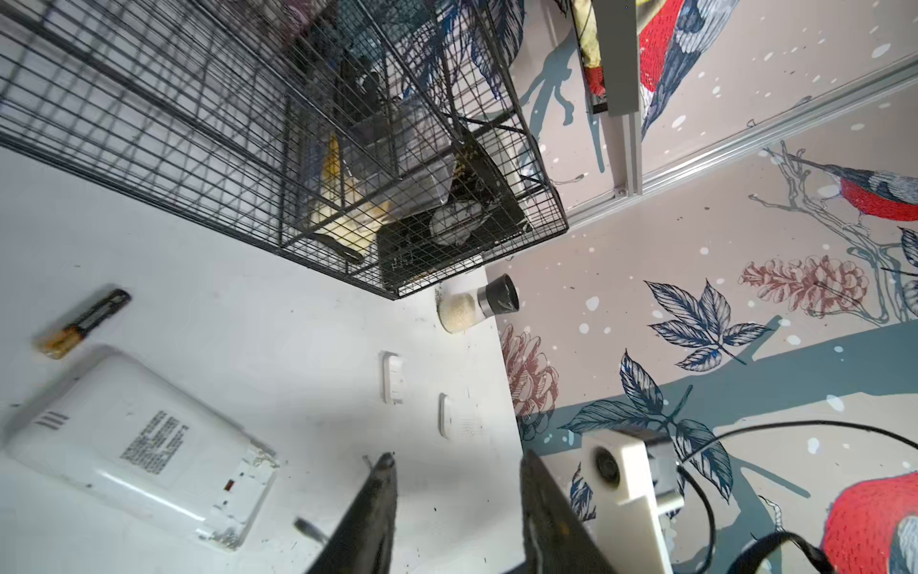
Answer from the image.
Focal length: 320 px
Would turning the camera right reduce the error in centring the loose battery at (81, 322)? -> No
Would cropping away the right half of the photo leave the loose battery at (81, 322) in it? -> Yes
